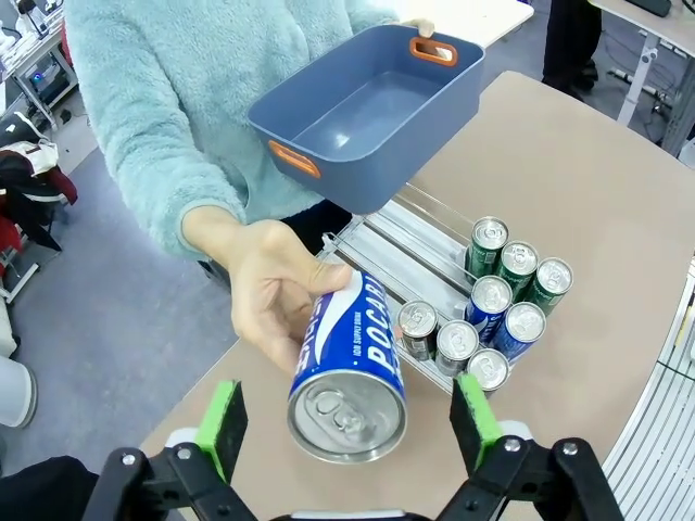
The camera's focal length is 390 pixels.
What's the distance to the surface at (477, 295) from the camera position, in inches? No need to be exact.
Somewhere near 19 in.
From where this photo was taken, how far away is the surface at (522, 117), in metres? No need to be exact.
Looks like 0.78 m.
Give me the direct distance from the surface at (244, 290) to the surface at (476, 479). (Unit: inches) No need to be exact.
About 9 in apart.
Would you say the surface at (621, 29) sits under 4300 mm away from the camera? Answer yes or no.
Yes
